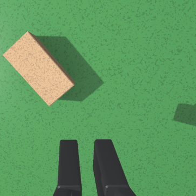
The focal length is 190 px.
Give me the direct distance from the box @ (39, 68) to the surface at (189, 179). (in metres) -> 0.228
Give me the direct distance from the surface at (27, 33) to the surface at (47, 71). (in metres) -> 0.039
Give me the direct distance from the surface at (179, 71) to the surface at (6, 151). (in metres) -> 0.225
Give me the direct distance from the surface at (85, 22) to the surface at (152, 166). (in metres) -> 0.191
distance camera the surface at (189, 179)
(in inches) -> 10.3
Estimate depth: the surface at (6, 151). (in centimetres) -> 22.8
